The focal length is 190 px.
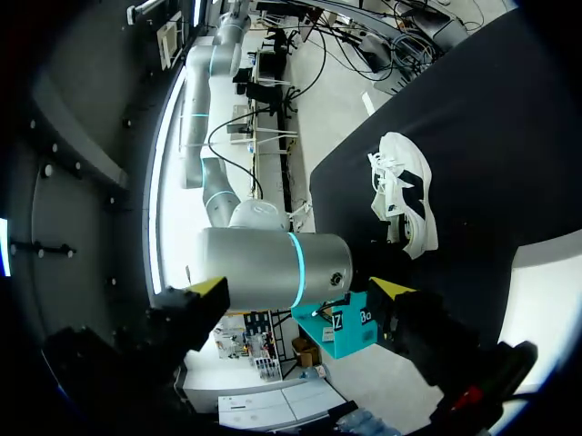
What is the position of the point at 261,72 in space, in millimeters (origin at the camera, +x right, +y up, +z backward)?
(-800, 3335, -3568)

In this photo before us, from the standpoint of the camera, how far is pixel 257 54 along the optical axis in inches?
116.55

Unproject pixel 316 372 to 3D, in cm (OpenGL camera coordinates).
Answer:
(34.2, -265.2, -235.1)

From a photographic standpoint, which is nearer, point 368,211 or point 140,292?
point 368,211

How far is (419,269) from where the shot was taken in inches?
14.25

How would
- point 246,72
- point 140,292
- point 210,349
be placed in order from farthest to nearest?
point 246,72 → point 210,349 → point 140,292

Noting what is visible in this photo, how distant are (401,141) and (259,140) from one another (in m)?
3.406

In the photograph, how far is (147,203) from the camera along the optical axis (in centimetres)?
249.3

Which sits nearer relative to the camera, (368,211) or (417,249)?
(417,249)

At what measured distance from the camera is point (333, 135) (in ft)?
6.701

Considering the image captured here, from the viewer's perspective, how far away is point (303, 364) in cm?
256.0

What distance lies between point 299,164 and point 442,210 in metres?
2.887

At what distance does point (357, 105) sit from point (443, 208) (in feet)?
5.311

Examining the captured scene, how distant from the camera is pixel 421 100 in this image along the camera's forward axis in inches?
12.12

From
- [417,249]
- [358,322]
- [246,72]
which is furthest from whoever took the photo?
[246,72]

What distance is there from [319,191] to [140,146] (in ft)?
11.887

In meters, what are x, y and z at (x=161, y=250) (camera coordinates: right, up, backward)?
(-2.299, -0.631, -2.660)

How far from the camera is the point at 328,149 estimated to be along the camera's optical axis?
217.4 cm

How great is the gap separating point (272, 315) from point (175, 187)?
2.796 m

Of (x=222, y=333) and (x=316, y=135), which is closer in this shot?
(x=316, y=135)

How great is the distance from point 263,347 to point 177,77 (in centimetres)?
584.4

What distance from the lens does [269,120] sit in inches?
143.38

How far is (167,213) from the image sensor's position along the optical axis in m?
2.797
